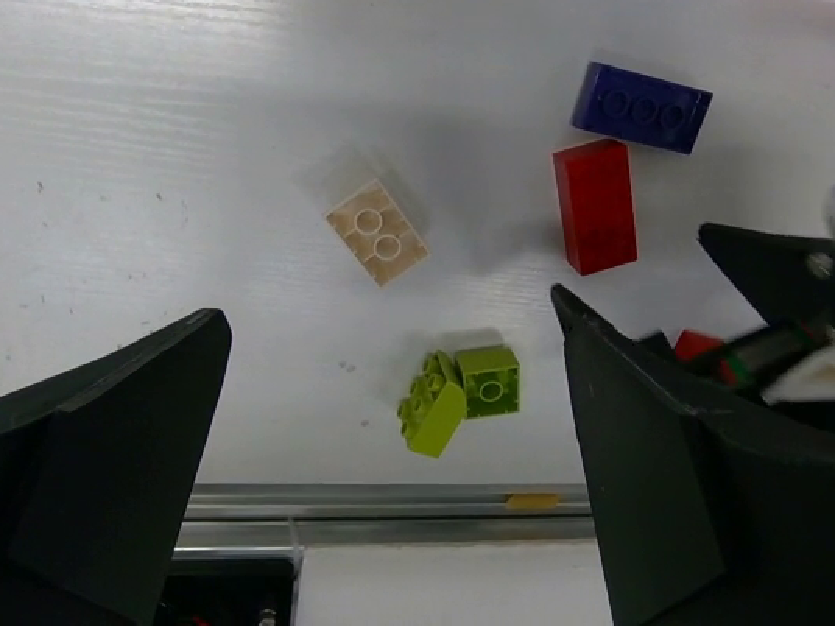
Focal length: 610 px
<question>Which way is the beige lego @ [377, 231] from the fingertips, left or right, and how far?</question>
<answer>1.2 centimeters to the left</answer>
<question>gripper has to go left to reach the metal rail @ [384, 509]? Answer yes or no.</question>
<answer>yes</answer>
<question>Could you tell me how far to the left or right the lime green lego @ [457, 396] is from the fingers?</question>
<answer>2.8 centimeters to the right</answer>
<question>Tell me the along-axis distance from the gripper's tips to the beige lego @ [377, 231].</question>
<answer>11.1 centimeters</answer>
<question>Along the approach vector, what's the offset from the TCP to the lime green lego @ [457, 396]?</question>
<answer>6.5 centimeters</answer>
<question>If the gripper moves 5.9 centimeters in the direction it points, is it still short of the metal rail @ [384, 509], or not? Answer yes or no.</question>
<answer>no</answer>
